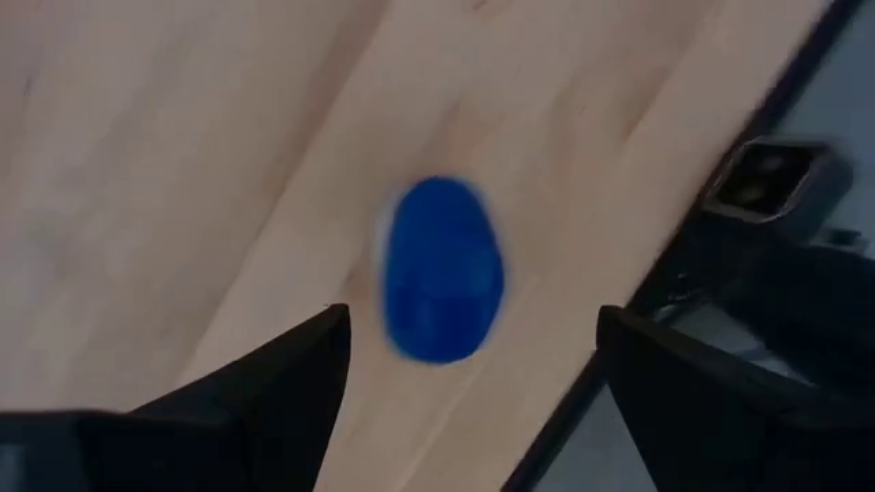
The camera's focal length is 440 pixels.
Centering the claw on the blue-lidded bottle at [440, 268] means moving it 0.4 in to the left and 0.1 in up.
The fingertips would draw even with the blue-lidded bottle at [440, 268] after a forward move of 1.2 in.
